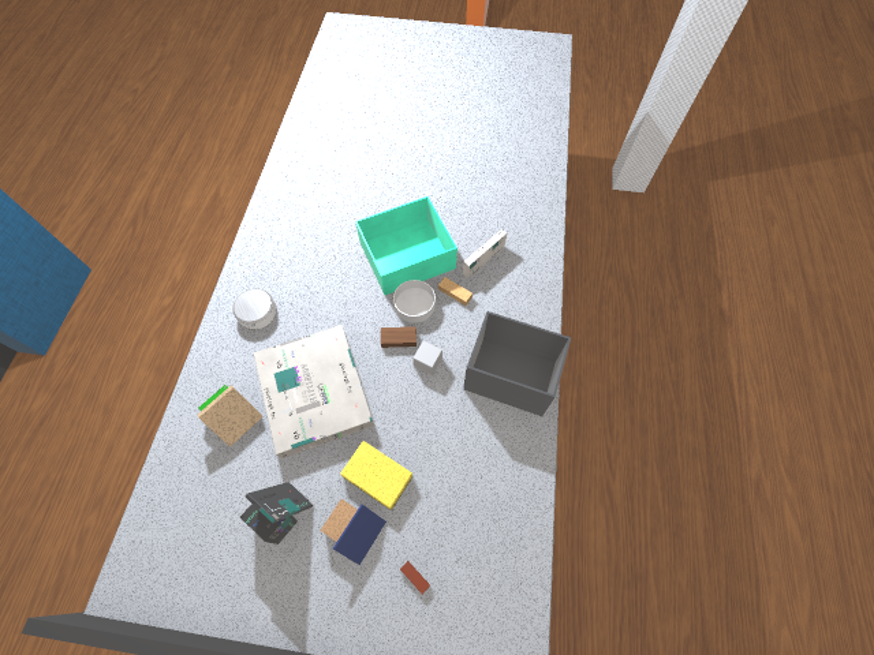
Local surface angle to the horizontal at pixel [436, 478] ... 0 deg
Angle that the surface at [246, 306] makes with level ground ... 0 deg
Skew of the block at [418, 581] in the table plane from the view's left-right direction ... 44 deg
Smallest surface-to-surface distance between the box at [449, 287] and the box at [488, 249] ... 3.4 cm
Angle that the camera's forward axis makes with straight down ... 27 deg
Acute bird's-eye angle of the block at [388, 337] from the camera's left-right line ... 2 deg
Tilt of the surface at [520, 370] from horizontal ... 0 deg
